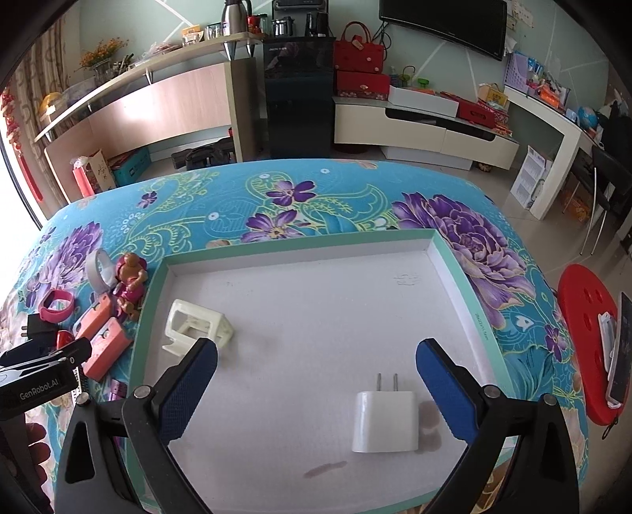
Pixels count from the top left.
<question>checking depth order, the surface at column 336, row 174 or the tray located at column 431, row 237 nearer the camera?</question>
<answer>tray located at column 431, row 237</answer>
<question>Quick one: depth of the surface at column 365, row 127? Measure in meters. Number only.</question>
<answer>1.095</answer>
<question>Camera-to-surface at column 262, row 151 range? Measure in meters. Number only.</question>
<answer>1.323</answer>
